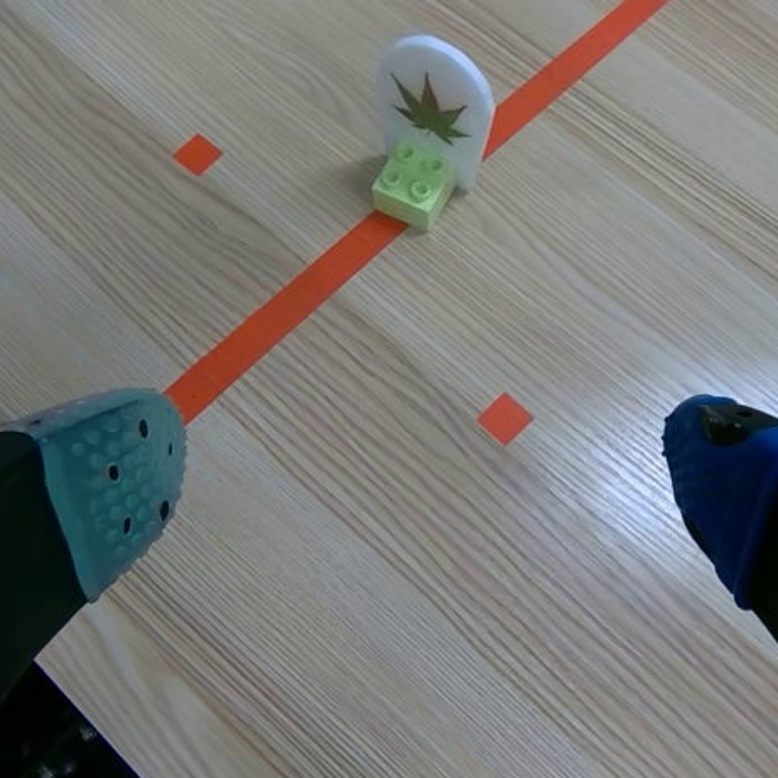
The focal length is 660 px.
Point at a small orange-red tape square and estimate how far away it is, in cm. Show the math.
Pixel: (503, 421)
Opposite edges: (491, 405), (519, 433)
Size in pixels = sqrt((519 - 491)**2 + (433 - 405)**2) = 40 px
Real size ~ 1.9 cm
Depth = focal length * real size / size in pixels = 660 * 1.9 / 40 = 31.4 cm
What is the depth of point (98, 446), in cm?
9.2
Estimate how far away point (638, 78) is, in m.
0.390
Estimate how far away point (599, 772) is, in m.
0.269
